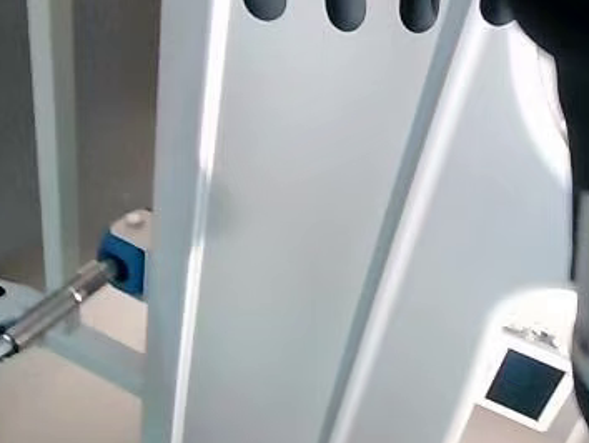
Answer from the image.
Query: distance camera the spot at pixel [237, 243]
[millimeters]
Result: 316 mm
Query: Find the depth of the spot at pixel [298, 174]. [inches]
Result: 10.9 in
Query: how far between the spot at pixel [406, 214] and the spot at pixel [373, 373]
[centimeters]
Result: 10.1 cm
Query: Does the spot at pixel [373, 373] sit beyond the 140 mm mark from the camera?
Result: yes
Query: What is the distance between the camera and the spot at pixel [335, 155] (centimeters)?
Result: 26.3 cm
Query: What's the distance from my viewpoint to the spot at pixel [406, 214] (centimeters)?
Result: 25.1 cm
